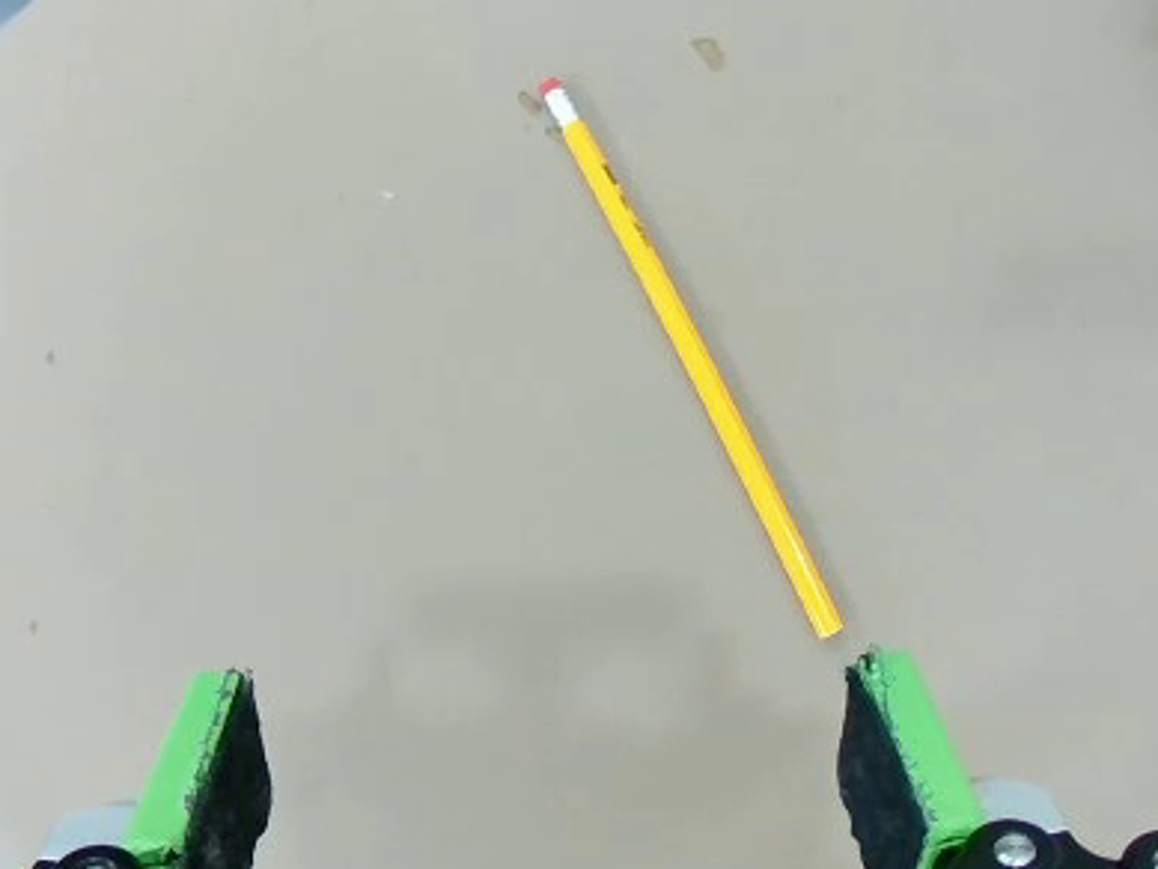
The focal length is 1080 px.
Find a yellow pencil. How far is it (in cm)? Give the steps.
Pixel: (581, 141)
Edges: (551, 79), (833, 633)
Apparent size = √((833 - 551)² + (633 - 79)²) = 622 px
Real size ≈ 18.5 cm
Distance from the camera = focal length × real size / apparent size = 1080 × 18.5 / 622 = 32.1 cm
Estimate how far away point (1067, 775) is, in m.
0.269
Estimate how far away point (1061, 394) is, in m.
0.284
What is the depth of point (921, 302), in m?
0.297
